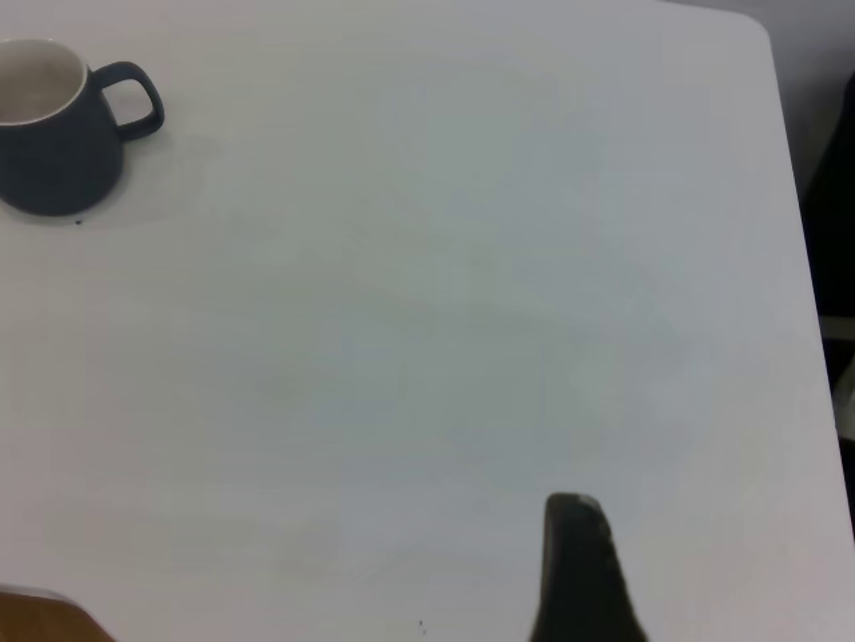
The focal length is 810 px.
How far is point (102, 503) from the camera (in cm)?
46.4
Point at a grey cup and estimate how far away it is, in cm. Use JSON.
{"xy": [54, 126], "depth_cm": 48.7}
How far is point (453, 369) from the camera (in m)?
0.524
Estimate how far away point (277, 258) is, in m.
0.555
